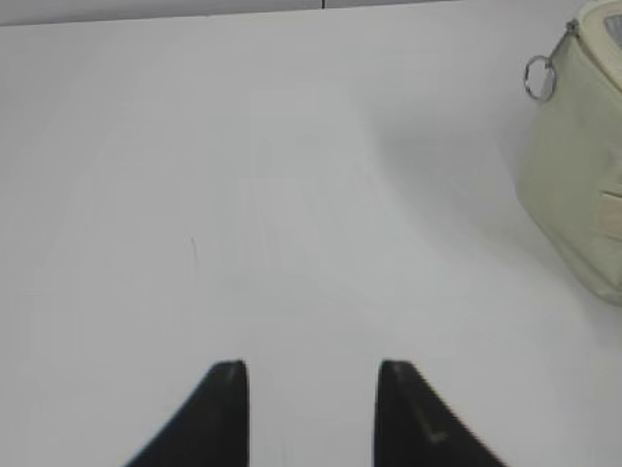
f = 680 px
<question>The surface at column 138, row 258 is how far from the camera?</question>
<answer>49.7 cm</answer>
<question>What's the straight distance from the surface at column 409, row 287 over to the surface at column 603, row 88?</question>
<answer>17.3 cm</answer>
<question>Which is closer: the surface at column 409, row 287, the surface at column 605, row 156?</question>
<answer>The surface at column 605, row 156</answer>
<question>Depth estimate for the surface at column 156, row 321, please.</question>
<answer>45.7 cm</answer>
